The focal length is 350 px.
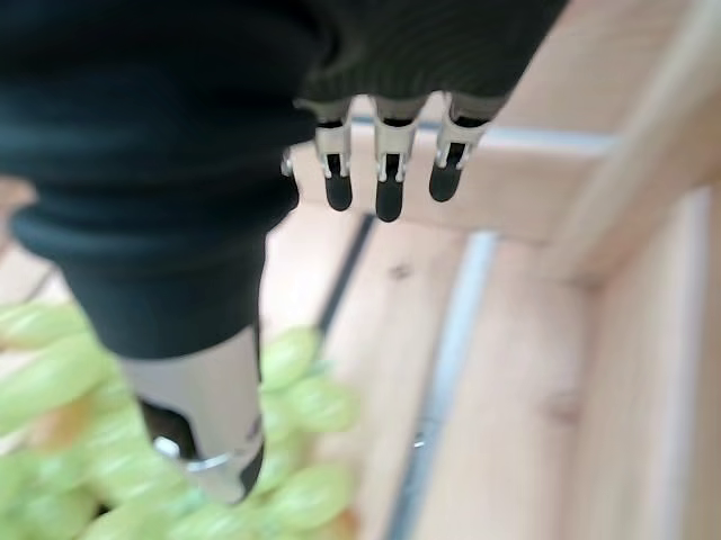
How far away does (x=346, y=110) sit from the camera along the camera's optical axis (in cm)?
11.6

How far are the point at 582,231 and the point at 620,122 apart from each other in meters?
0.06

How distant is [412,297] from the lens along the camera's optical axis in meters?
0.25

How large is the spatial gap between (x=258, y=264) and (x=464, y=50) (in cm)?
5.3

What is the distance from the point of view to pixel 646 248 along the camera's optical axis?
18.2 cm

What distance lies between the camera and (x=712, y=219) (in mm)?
135

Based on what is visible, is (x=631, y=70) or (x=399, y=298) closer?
(x=631, y=70)

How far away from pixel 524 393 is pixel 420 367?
6.3cm

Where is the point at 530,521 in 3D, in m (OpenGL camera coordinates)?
(0.103, -0.130, -0.196)

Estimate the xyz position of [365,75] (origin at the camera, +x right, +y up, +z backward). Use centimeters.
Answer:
(0.4, 4.0, -6.7)

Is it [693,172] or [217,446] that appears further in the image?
[693,172]

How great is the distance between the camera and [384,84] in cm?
7.0

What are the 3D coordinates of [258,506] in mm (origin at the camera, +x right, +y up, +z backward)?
(-39, -101, -162)

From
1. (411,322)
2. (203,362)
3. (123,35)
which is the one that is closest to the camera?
(123,35)

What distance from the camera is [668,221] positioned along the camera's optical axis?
16.4 cm

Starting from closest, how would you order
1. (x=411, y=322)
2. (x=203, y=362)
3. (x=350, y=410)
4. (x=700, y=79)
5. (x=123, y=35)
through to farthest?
(x=123, y=35)
(x=203, y=362)
(x=700, y=79)
(x=350, y=410)
(x=411, y=322)

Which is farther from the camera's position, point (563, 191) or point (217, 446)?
point (563, 191)

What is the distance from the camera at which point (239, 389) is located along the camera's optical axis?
69 millimetres

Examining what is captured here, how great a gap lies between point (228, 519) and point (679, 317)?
20.4 centimetres

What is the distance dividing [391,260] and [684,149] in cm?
15.9

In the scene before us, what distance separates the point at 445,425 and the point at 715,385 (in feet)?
0.43

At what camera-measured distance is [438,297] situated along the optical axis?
24.5 cm

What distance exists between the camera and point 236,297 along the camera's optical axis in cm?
5.8
